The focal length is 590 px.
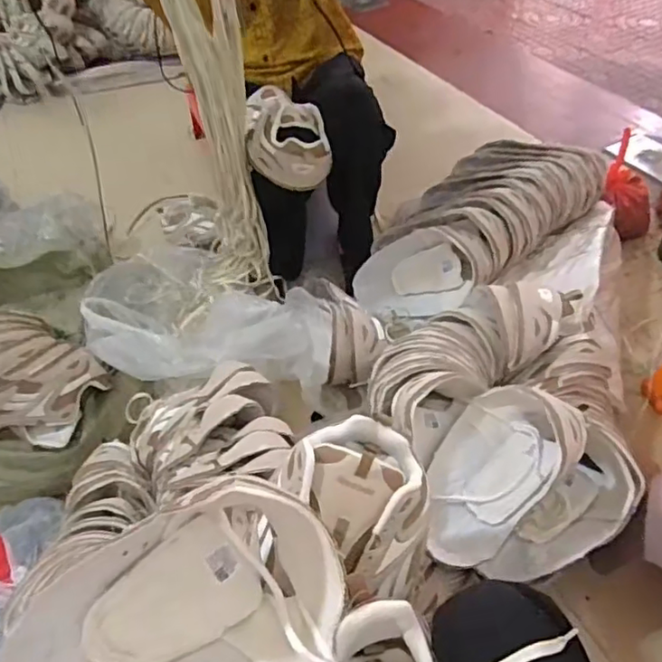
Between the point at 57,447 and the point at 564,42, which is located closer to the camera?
the point at 57,447

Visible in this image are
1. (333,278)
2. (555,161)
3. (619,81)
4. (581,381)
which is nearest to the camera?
(581,381)

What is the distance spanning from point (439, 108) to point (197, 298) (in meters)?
1.110

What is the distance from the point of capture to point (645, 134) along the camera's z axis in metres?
1.586

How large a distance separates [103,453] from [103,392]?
163 mm

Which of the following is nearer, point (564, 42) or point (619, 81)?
point (619, 81)

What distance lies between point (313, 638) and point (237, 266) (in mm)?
794

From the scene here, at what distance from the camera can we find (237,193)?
1006mm

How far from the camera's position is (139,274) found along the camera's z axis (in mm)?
1250

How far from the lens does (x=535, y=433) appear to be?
2.470 ft

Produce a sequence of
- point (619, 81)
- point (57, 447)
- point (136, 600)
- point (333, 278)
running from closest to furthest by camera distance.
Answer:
point (136, 600)
point (57, 447)
point (333, 278)
point (619, 81)

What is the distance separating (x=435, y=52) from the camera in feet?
7.084

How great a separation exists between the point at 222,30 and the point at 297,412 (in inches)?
25.10

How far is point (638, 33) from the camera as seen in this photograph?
2.138m

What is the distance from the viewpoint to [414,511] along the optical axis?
0.526 m

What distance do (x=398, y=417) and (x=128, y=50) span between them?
6.952ft

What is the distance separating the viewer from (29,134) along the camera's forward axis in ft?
6.537

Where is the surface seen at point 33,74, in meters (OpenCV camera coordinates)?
(-1.132, -0.977, 2.236)

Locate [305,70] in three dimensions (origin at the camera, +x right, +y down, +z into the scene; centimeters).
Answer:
(-5.1, -51.5, 116.2)

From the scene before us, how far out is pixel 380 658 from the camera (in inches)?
18.06

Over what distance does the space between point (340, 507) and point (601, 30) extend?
232.0cm

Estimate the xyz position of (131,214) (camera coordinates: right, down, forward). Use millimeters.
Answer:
(-483, -281, 1421)

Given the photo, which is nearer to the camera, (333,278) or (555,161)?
(555,161)
